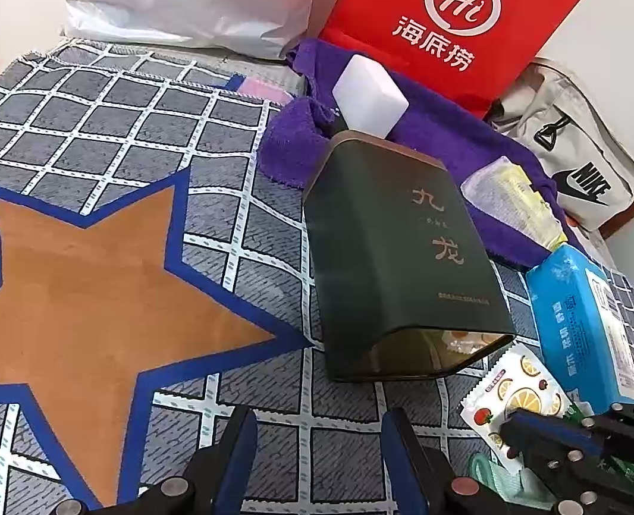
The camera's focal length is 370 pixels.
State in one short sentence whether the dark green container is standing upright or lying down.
The dark green container is lying down on its side.

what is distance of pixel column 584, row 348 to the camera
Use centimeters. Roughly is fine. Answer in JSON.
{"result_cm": 21}

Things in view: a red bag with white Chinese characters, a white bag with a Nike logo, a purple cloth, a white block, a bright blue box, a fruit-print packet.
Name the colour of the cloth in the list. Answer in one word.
Purple

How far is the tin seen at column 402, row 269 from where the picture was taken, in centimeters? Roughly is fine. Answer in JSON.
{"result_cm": 14}

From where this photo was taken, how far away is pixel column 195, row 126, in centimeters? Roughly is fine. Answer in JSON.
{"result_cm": 24}

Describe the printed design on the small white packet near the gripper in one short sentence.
It is printed with orange slices and small red fruits.

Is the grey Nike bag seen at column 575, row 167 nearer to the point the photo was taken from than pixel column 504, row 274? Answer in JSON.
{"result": false}

